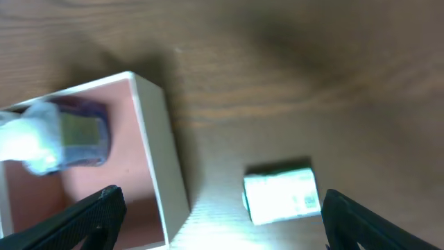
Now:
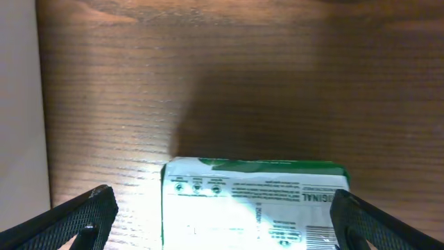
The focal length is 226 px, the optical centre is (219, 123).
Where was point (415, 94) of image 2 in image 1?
[331, 131]
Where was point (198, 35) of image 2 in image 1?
[241, 125]
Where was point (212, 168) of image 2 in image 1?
[261, 175]
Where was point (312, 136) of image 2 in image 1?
[296, 156]
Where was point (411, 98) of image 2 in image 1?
[330, 133]
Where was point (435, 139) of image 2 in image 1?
[344, 147]
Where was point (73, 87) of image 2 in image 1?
[193, 157]
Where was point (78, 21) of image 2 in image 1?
[190, 130]
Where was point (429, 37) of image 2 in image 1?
[329, 109]
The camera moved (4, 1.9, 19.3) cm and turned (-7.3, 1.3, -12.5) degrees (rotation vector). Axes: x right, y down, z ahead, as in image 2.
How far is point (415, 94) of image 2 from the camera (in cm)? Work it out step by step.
In image 1: (331, 131)
Lens distortion: small
With the camera's turn undone = (331, 131) rotated by (7.3, -1.3, 12.5) degrees = (323, 126)
Parallax in x = 323 − 415 = -92 px
Pixels from centre = 323 − 219 = 104 px
Depth = (focal length × move right − pixels from centre × move ahead) / parallax = (226 × 4 − 104 × 19.3) / (-92) = (904 − 2007.2) / (-92) = -1103.2 / (-92) = 12.0 cm
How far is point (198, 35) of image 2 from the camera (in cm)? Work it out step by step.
In image 1: (241, 125)
Lens distortion: small
With the camera's turn undone = (241, 125) rotated by (7.3, -1.3, 12.5) degrees = (238, 101)
Parallax in y = 101 − 35 = 66 px
Pixels from centre = 101 − 123 = -22 px
Depth = (focal length × move down − pixels from centre × move ahead) / parallax = (226 × 1.9 − (-22) × 19.3) / 66 = (429.4 − (-424.6)) / 66 = 854 / 66 = 12.9 cm
